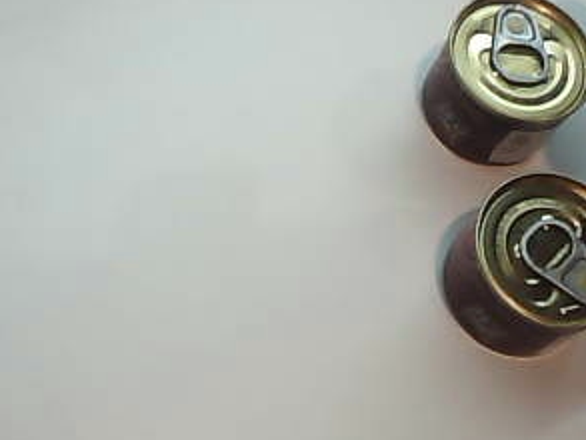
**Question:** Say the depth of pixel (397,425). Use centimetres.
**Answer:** 29.6 cm.

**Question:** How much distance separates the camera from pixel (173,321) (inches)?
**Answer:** 11.7 in.

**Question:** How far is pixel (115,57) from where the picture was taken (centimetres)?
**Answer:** 33.2 cm.

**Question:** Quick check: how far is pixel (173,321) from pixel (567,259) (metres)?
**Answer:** 0.129 m.

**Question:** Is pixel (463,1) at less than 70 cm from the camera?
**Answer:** Yes.

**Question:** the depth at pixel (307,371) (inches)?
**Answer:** 11.7 in.

